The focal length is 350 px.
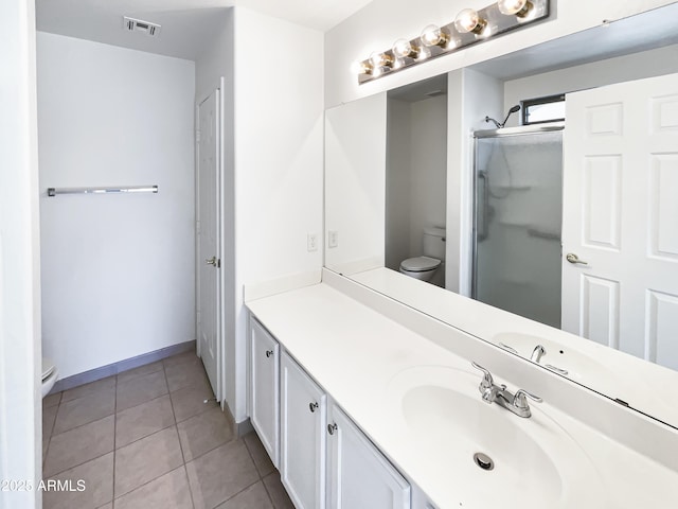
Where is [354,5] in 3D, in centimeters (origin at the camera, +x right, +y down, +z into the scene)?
(8, -122, 173)

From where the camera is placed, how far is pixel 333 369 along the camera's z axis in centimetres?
124

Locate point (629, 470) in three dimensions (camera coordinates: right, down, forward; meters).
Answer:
(0.67, 0.49, 0.81)

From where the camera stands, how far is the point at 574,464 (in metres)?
0.83

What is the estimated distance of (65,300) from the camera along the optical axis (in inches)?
94.0

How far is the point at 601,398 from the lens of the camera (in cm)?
93

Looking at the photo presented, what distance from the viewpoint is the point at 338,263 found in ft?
6.92

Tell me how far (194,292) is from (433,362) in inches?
88.4

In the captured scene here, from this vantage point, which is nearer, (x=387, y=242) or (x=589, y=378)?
(x=589, y=378)

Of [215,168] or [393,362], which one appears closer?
[393,362]

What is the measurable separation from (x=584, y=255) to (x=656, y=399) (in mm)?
396

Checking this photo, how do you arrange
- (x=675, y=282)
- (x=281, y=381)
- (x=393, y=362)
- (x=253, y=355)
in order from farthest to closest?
(x=253, y=355), (x=281, y=381), (x=393, y=362), (x=675, y=282)

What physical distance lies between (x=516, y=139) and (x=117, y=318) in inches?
109

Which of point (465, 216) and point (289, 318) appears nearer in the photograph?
point (465, 216)

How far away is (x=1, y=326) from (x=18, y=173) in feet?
1.40

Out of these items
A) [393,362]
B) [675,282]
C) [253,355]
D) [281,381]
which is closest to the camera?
[675,282]

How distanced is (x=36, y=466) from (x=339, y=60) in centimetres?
212

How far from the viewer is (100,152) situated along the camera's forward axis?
239 cm

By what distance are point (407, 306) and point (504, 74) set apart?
3.13ft

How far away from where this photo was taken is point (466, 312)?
1346 millimetres

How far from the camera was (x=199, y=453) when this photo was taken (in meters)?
1.87

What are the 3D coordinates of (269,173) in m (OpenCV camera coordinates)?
(-0.38, -0.44, 1.94)

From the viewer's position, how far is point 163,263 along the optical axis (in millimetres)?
2740
